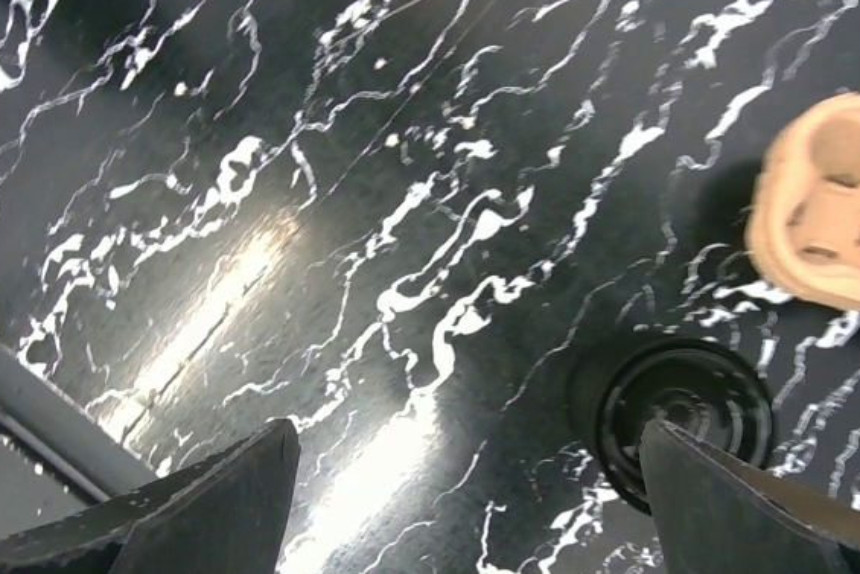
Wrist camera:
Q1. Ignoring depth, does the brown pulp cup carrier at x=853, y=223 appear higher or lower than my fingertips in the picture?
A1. higher

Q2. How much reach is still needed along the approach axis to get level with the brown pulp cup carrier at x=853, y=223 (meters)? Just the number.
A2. 0.207

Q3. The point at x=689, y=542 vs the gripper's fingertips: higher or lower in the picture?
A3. lower

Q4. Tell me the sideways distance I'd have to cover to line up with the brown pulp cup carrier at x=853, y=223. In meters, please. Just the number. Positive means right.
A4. 0.230

